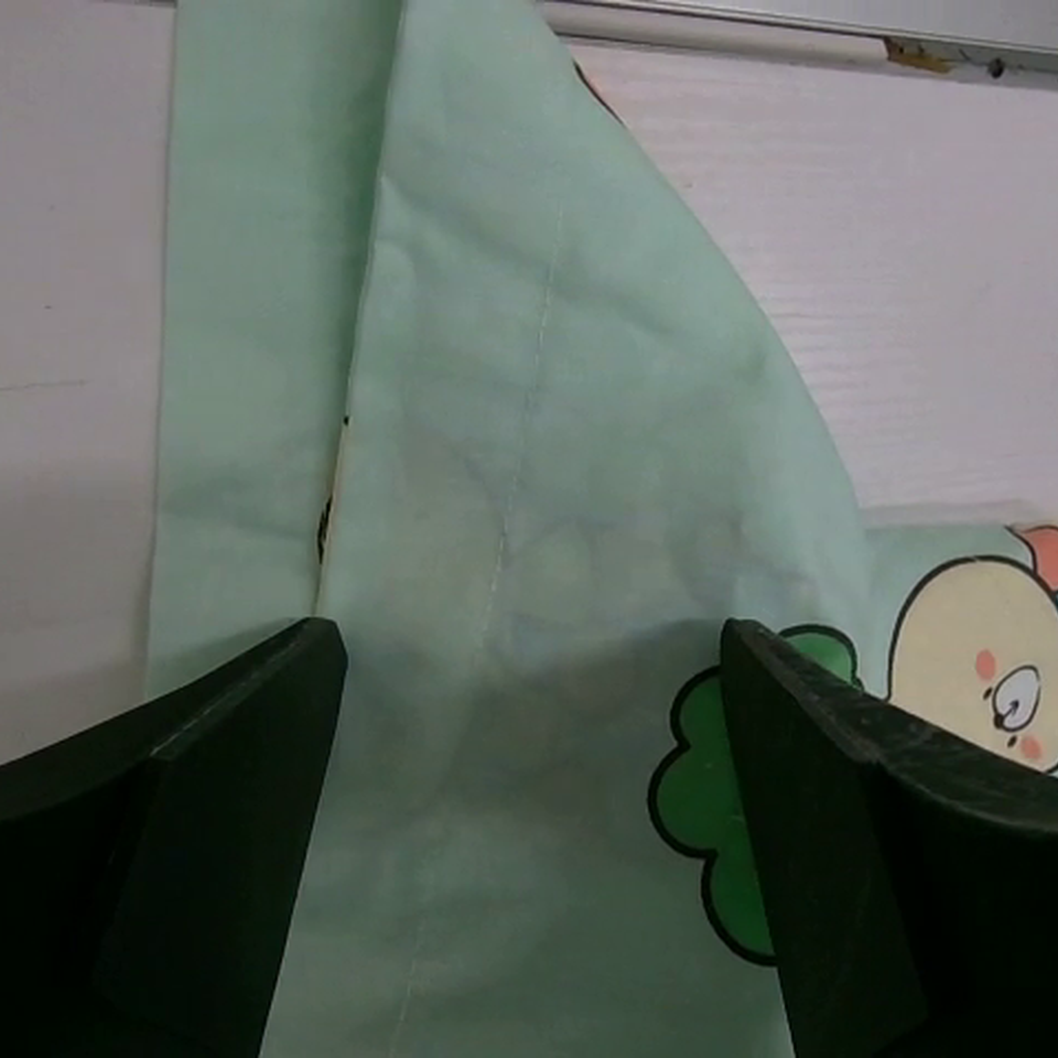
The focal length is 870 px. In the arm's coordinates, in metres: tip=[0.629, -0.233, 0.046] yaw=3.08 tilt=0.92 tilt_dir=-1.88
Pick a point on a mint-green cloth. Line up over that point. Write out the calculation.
Mint-green cloth: at (594, 472)
Where the gripper would land: (513, 630)
Gap right in the image ≈ 0.014 m
Gap up in the image ≈ 0.029 m
Image right, in the arm's axes = (cos(yaw), sin(yaw)) = (cos(3.08), sin(3.08)) = (-0.998, 0.062)
Image up, in the arm's axes = (-sin(yaw), cos(yaw)) = (-0.062, -0.998)
Move = gap right × image right + gap up × image up = 0.014 × (-0.998, 0.062) + 0.029 × (-0.062, -0.998) = (-0.016, -0.028) m
Goal = tip + move = (0.629, -0.233) + (-0.016, -0.028) = (0.613, -0.261) m
Length of the move = √((-0.016)² + (-0.028)²) = 0.032 m
Lined up already (within 0.02 m)? 0.032 ≥ 0.02, so no
